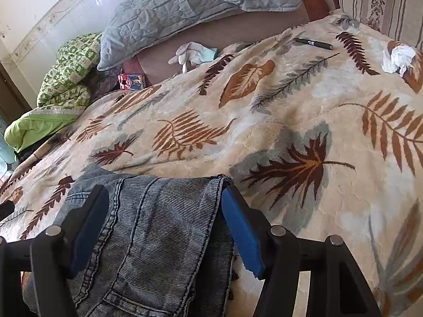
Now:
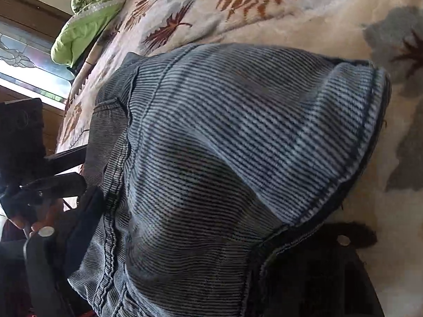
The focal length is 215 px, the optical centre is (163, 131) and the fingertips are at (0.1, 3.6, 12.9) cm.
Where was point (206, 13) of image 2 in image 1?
[145, 148]
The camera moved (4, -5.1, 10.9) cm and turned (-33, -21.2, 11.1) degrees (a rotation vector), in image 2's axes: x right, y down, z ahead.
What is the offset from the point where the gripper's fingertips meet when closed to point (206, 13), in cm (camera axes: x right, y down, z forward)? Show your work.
Match in image 1: (145, 148)
Lens distortion: too large to triangulate
Depth ~ 23.5 cm
Right of the camera ~ 5.4 cm
Down from the camera ~ -14.7 cm
From the fingertips = (right, down, depth) - fingertips = (5.4, -14.7, 23.5) - (0.1, 3.6, 12.9) = (5.3, -18.3, 10.6) cm
If I closed now, would that point be between the fingertips? no
